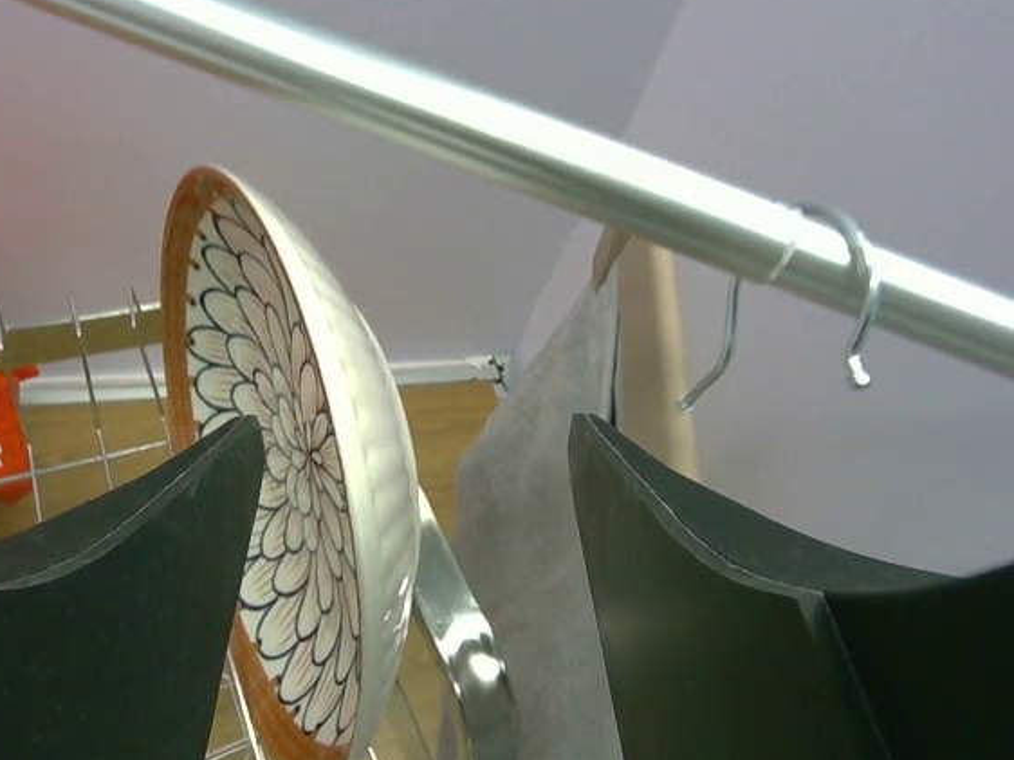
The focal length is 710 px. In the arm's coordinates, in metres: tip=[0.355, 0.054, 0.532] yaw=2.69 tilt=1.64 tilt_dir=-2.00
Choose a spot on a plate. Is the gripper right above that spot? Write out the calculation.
Plate: pixel (266, 342)
Where the gripper would land: (389, 497)
Gap right in the picture ≈ -0.042 m
Gap up in the picture ≈ 0.107 m
Picture right, in the arm's axes = (cos(yaw), sin(yaw)) = (cos(2.69), sin(2.69)) = (-0.900, 0.436)
Picture up, in the arm's axes = (-sin(yaw), cos(yaw)) = (-0.436, -0.900)
Move = gap right · picture right + gap up · picture up = -0.042 · (-0.900, 0.436) + 0.107 · (-0.436, -0.900) = (-0.009, -0.115) m
New position = tip + move = (0.355, 0.054) + (-0.009, -0.115) = (0.346, -0.061) m
Length of the move = √((-0.009)² + (-0.115)²) = 0.115 m
Lined up (within 0.02 m)? 0.115 ≥ 0.02, so no
